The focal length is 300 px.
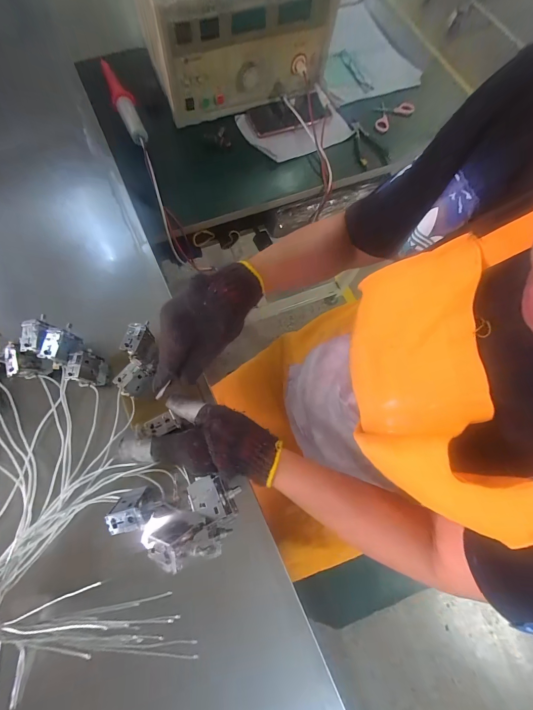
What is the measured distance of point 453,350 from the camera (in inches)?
8.31

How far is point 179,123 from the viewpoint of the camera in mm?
616

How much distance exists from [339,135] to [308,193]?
6.37 inches

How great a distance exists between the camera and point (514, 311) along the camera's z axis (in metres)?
0.183

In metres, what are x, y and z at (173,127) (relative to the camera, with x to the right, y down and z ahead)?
(-0.200, -0.477, 0.621)

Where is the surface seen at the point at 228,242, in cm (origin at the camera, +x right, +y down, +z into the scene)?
(-10.3, -28.2, 75.4)

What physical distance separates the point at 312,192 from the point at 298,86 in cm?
26.0

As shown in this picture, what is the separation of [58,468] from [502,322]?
0.469 m

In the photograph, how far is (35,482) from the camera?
346 millimetres

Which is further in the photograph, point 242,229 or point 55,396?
point 242,229

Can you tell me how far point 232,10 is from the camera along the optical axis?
1.703 feet

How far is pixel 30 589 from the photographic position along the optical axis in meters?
0.352

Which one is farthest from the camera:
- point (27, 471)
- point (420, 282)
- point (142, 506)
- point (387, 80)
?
point (387, 80)

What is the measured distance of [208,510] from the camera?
28.8 cm

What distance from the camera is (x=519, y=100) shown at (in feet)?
0.643

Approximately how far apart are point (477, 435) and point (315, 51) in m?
0.783

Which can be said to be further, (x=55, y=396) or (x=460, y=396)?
(x=55, y=396)

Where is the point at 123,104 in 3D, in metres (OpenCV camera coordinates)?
(-0.295, -0.509, 0.595)

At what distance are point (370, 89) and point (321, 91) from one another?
12.1cm

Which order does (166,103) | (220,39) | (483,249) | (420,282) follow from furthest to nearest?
1. (166,103)
2. (220,39)
3. (420,282)
4. (483,249)

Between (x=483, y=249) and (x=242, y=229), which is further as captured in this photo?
(x=242, y=229)

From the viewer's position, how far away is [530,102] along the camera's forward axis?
193mm

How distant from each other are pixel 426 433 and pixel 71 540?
1.612 ft
